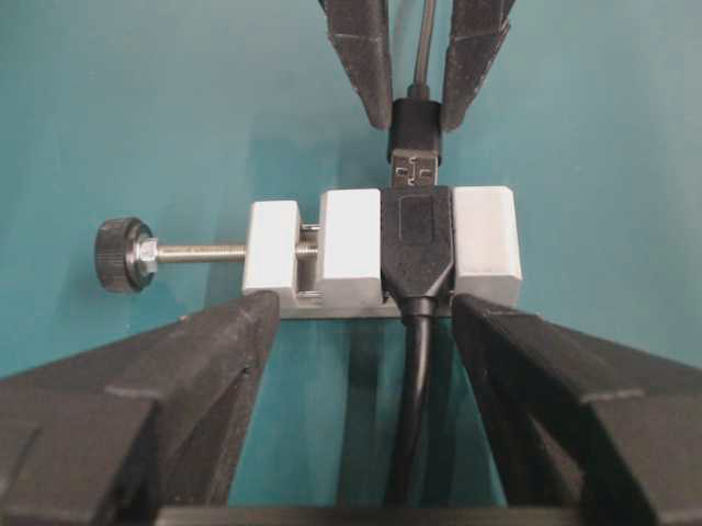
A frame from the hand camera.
Who's closer to the camera, the spot at pixel (131, 395) or the spot at pixel (286, 435)? Reply in plain English.
=> I'd say the spot at pixel (131, 395).
Camera distance of the spot at pixel (641, 158)? Reply in plain English.
=> About 0.181 m from the camera.
the depth at the spot at pixel (92, 317)? Reply in plain English.
=> It's about 0.175 m away.
